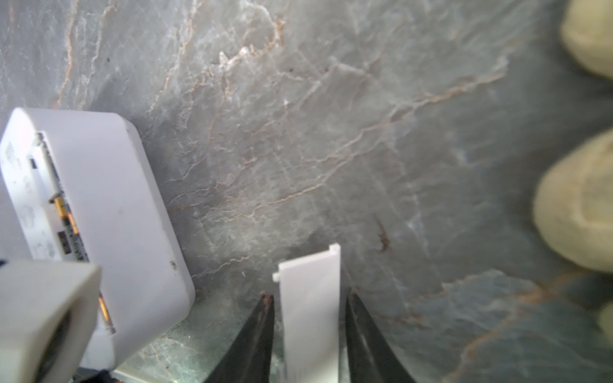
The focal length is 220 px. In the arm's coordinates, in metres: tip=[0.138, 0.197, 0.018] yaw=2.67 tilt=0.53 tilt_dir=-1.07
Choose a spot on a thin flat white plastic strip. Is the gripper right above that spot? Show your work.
Thin flat white plastic strip: pixel (310, 315)
Where the gripper would land: (309, 308)
Gap right in the picture ≈ 0.002 m
Gap up in the picture ≈ 0.000 m
Picture right, in the arm's axes = (cos(yaw), sin(yaw)) = (cos(2.67), sin(2.67)) = (-0.891, 0.454)
Picture up, in the arm's axes = (-sin(yaw), cos(yaw)) = (-0.454, -0.891)
Move = gap right × picture right + gap up × picture up = 0.002 × (-0.891, 0.454) + 0.000 × (-0.454, -0.891) = (-0.002, 0.001) m
Target = tip + move = (0.138, 0.197) + (-0.002, 0.001) = (0.136, 0.198) m
Distance to move = √((-0.002)² + 0.001²) = 0.002 m
Lined up (within 0.02 m)? 0.002 < 0.02, so yes
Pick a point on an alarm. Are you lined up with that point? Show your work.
Alarm: pixel (100, 206)
Where the gripper would land: (309, 308)
Gap right in the picture ≈ -0.110 m
Gap up in the picture ≈ 0.036 m
Picture right, in the arm's axes = (cos(yaw), sin(yaw)) = (cos(2.67), sin(2.67)) = (-0.891, 0.454)
Picture up, in the arm's axes = (-sin(yaw), cos(yaw)) = (-0.454, -0.891)
Move = gap right × picture right + gap up × picture up = -0.110 × (-0.891, 0.454) + 0.036 × (-0.454, -0.891) = (0.082, -0.082) m
Target = tip + move = (0.138, 0.197) + (0.082, -0.082) = (0.220, 0.115) m
Distance to move = √(0.082² + (-0.082)²) = 0.116 m
Lined up (within 0.02 m)? 0.116 ≥ 0.02, so no
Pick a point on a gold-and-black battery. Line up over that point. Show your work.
Gold-and-black battery: pixel (65, 216)
Where the gripper would land: (309, 308)
Gap right in the picture ≈ -0.114 m
Gap up in the picture ≈ 0.034 m
Picture right, in the arm's axes = (cos(yaw), sin(yaw)) = (cos(2.67), sin(2.67)) = (-0.891, 0.454)
Picture up, in the arm's axes = (-sin(yaw), cos(yaw)) = (-0.454, -0.891)
Move = gap right × picture right + gap up × picture up = -0.114 × (-0.891, 0.454) + 0.034 × (-0.454, -0.891) = (0.086, -0.082) m
Target = tip + move = (0.138, 0.197) + (0.086, -0.082) = (0.224, 0.115) m
Distance to move = √(0.086² + (-0.082)²) = 0.119 m
Already lined up (within 0.02 m)? 0.119 ≥ 0.02, so no
